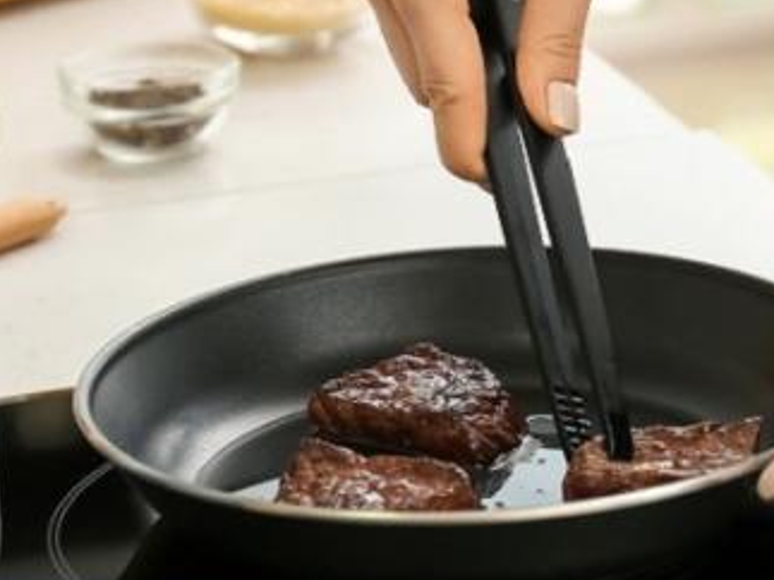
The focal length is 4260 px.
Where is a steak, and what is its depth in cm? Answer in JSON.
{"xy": [422, 408], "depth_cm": 155.3}
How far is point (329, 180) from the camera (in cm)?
205.0
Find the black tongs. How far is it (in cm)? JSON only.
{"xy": [537, 192], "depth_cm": 161.3}
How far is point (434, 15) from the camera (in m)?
1.599
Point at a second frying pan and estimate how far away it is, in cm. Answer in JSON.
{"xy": [669, 355], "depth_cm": 163.6}
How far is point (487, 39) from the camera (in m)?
1.624
